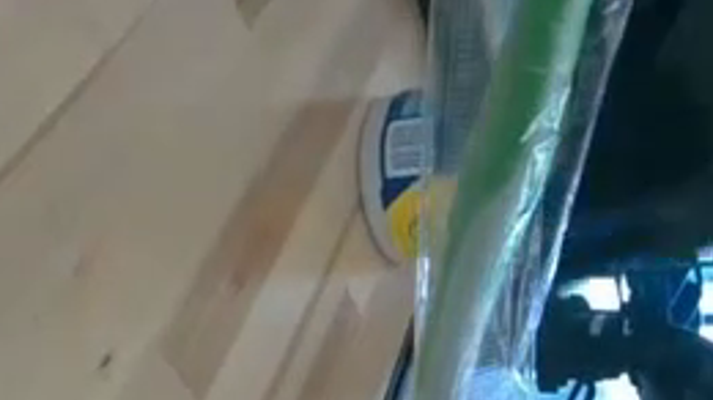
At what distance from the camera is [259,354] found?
0.407 metres

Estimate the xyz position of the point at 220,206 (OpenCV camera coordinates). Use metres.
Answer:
(-0.059, 0.004, 0.391)

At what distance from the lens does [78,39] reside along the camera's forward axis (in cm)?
32.0

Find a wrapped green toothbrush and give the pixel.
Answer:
(522, 58)

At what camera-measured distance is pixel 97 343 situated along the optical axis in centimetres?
31.1

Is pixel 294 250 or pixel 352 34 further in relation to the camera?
pixel 352 34

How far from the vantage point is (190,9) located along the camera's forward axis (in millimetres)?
384

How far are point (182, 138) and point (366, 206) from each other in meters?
0.170

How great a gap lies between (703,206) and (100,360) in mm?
218

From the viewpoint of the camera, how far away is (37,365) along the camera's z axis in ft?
0.934

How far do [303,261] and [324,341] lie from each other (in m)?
0.046

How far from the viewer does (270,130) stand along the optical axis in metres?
0.434

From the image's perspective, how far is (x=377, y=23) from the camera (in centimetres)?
56.6

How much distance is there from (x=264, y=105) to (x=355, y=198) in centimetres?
10.3

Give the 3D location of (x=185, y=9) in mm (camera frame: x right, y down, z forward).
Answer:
(-71, -78, 380)

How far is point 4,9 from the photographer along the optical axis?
0.950ft
